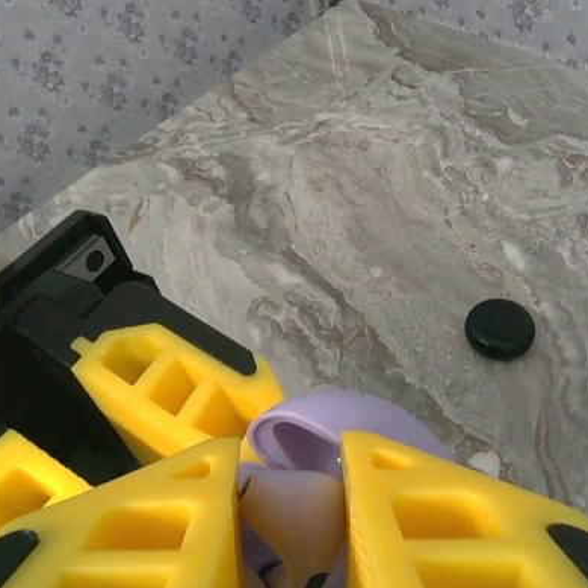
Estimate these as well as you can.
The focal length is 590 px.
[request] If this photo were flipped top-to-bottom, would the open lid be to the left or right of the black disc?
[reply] left
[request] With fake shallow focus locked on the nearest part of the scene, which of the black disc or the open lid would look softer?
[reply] the black disc
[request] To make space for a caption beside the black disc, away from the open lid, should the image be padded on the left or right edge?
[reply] right
